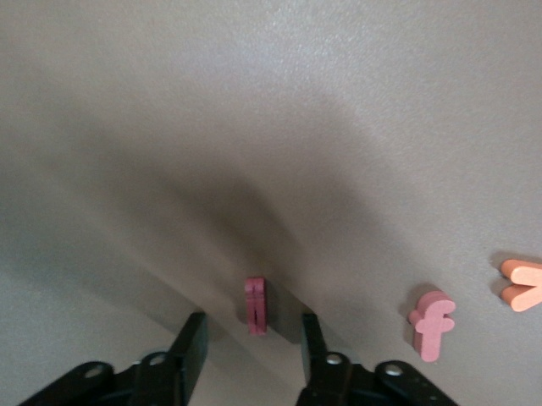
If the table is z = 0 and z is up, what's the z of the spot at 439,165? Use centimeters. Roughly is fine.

About 0 centimetres.

